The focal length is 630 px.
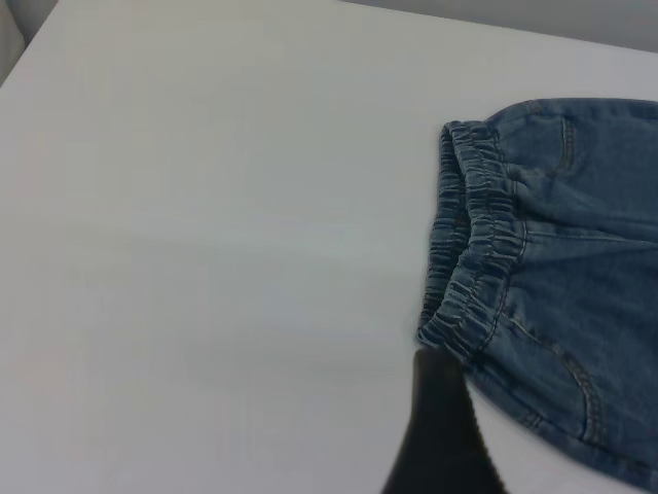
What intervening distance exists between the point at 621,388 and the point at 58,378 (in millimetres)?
402

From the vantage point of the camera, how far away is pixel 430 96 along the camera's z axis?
2.097 feet

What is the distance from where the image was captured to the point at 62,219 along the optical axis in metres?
0.518

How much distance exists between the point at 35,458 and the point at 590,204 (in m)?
0.473

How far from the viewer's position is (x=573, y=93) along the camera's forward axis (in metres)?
0.661

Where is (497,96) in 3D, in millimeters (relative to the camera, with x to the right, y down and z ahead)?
(165, -162, 648)

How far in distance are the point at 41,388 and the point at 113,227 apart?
0.141 m

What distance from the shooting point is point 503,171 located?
0.567 metres

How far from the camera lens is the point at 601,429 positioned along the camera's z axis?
0.443 m

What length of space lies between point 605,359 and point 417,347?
13.7 cm

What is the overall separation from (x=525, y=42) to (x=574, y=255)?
0.973 ft

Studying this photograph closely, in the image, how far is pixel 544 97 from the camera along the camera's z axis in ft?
2.145

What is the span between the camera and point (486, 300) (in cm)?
48.1

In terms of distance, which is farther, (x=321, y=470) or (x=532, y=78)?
(x=532, y=78)

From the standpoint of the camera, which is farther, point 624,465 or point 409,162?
point 409,162

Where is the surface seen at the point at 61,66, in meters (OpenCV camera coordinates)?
(-0.264, -0.181, 0.612)

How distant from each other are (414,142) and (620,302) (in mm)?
232

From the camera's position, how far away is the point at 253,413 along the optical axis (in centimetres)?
45.5

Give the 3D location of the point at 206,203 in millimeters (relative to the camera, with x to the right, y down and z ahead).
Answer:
(-112, -44, 543)

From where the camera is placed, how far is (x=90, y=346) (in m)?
0.464
